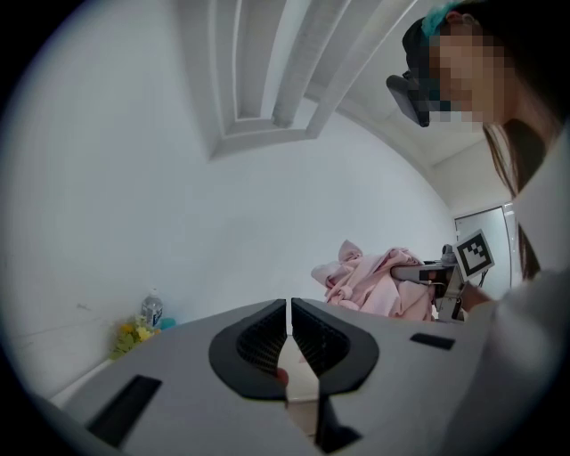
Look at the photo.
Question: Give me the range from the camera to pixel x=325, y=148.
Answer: 79.8 cm.

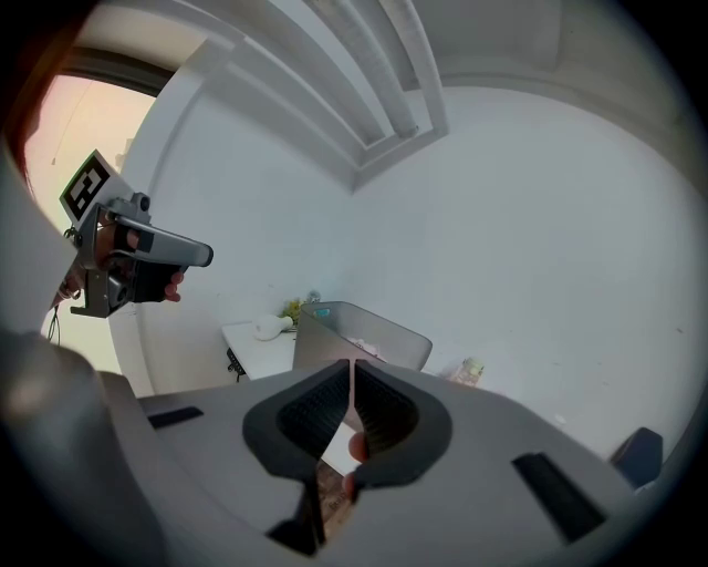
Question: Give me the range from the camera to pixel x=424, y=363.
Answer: 45.4 cm.

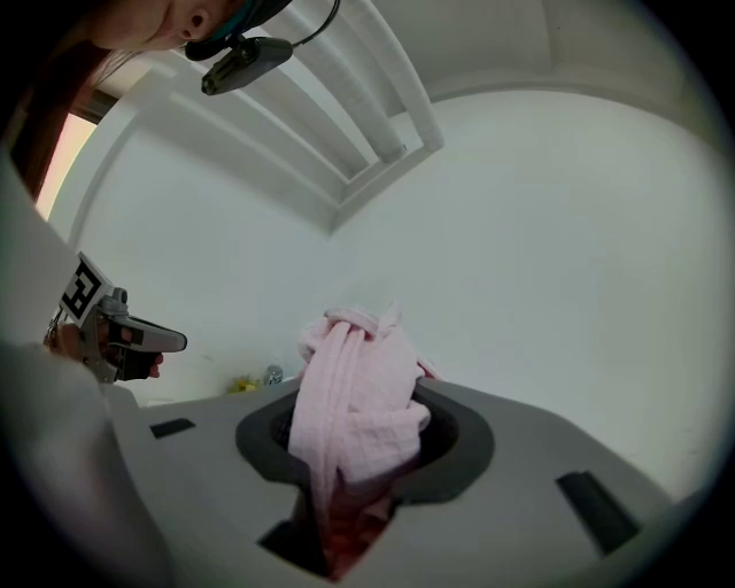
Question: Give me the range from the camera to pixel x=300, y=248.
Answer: 73.0 cm.

